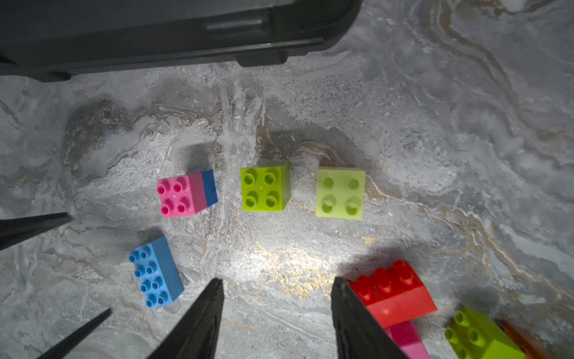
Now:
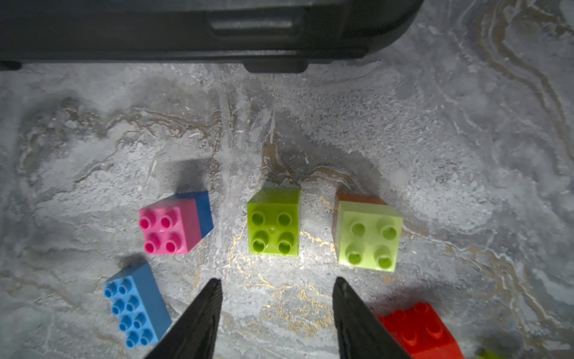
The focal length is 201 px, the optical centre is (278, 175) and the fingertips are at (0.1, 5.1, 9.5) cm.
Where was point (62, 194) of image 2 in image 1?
[97, 179]
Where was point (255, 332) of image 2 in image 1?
[255, 295]
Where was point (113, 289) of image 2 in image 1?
[136, 254]
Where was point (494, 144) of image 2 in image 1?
[451, 113]
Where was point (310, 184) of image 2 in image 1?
[297, 158]
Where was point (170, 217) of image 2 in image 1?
[181, 183]
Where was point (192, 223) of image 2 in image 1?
[198, 191]
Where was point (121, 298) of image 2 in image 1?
[142, 263]
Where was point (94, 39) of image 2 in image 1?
[126, 47]
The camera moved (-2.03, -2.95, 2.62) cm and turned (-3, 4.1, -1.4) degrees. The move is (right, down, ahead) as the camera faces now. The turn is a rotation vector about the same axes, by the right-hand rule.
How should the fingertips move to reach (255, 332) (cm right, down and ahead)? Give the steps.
In image 1: (255, 295)
Lens distortion: small
With the camera's turn undone = (255, 295) rotated by (3, -4.1, 1.4) degrees = (238, 282)
Disparity in y = 282 − 332 = -50 px
Pixels from centre = 282 − 175 = 107 px
Depth = (focal length × move down − pixels from centre × move ahead) ÷ disparity = (201 × (-2.95) − 107 × 2.62) ÷ (-50) = (-592.95 − 280.34) ÷ (-50) = -873.29 ÷ (-50) = 17.5 cm
Right of the camera ≈ -2.0 cm
Down from the camera ≈ 12.7 cm
From the fingertips = (right, down, depth) − fingertips = (-2.0, 12.7, 17.5) − (0.1, 5.1, 9.5) = (-2.1, 7.6, 8.0) cm
Between the fingers? no
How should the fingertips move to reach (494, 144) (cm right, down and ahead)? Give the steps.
In image 1: (451, 113)
Lens distortion: small
With the camera's turn undone = (451, 113) rotated by (3, -4.1, 1.4) degrees = (431, 109)
Disparity in x = 431 − 494 = -63 px
Pixels from centre = 431 − 278 = 153 px
Depth = (focal length × move right − pixels from centre × move ahead) ÷ disparity = (201 × (-2.03) − 153 × 2.62) ÷ (-63) = (-408.03 − 400.86) ÷ (-63) = -808.89 ÷ (-63) = 12.8 cm
Right of the camera ≈ 13.8 cm
Down from the camera ≈ -1.8 cm
From the fingertips = (right, down, depth) − fingertips = (13.8, -1.8, 12.8) − (0.1, 5.1, 9.5) = (13.7, -6.9, 3.3) cm
Between the fingers? no
